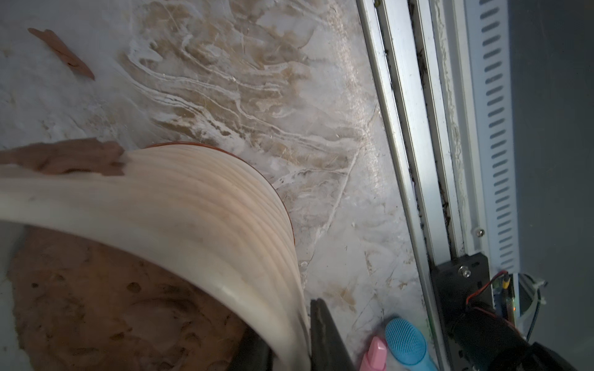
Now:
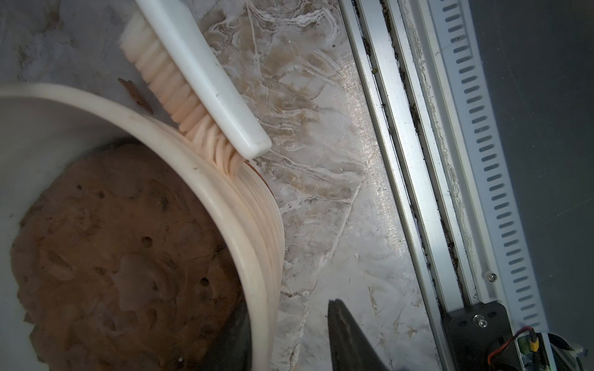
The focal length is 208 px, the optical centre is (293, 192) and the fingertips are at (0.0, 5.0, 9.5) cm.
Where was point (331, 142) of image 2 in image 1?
[325, 104]
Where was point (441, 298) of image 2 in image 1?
[431, 253]
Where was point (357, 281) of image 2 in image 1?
[354, 247]
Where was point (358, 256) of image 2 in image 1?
[354, 225]
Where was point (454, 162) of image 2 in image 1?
[459, 120]
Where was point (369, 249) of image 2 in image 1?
[365, 217]
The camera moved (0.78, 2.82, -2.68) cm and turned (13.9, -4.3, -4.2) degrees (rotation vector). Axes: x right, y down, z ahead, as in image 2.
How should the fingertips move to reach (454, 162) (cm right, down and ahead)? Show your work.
Match in image 1: (459, 120)
Lens distortion: small
Without the rotation = (459, 120) rotated by (-13.9, 4.3, 4.2) degrees = (481, 183)
Disparity in x = 481 − 454 = 27 px
Pixels from centre = 481 − 293 = 188 px
Depth = (focal length × move right − pixels from centre × move ahead) ÷ disparity = (208 × 0.78 − 188 × (-2.68)) ÷ 27 = (162.24 − (-503.84)) ÷ 27 = 666.08 ÷ 27 = 24.7 cm
Right of the camera ≈ 19.1 cm
Down from the camera ≈ -3.4 cm
Offset = (right, down, depth) − fingertips = (19.1, -3.4, 24.7) − (0.0, 5.0, 9.5) = (19.1, -8.4, 15.2) cm
Is that point where the fingertips would close? no
